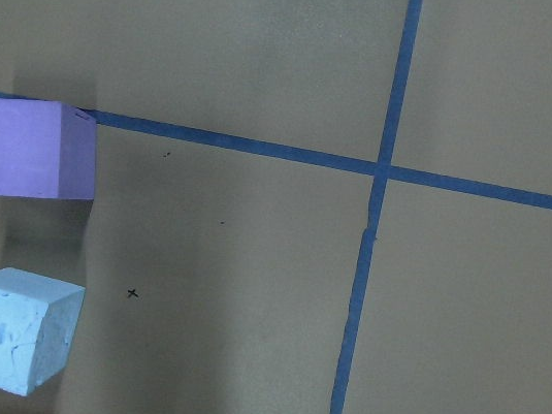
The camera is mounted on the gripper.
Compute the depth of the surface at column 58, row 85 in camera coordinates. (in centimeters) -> about 35.1 cm
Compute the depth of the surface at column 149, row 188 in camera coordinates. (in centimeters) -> about 35.2 cm
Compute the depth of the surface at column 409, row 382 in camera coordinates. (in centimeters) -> about 35.6 cm
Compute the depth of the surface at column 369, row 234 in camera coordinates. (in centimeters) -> about 35.5 cm
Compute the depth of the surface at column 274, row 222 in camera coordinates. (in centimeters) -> about 35.4 cm
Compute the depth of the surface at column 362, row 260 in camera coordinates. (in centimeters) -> about 35.5 cm
